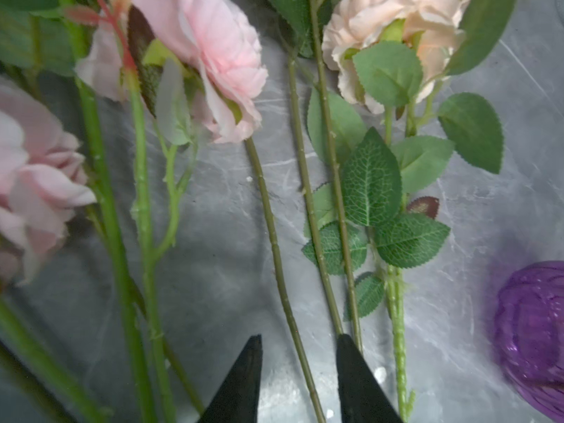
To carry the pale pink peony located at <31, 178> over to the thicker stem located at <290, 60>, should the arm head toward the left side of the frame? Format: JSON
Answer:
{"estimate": "no"}
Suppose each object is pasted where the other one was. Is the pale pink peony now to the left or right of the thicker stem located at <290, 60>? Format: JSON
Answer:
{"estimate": "right"}
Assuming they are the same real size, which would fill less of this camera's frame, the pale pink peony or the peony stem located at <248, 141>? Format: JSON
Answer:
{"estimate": "the peony stem"}
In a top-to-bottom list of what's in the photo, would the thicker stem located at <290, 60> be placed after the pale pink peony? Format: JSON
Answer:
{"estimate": "no"}
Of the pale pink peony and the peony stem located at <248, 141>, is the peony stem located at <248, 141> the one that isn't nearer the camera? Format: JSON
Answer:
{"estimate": "yes"}
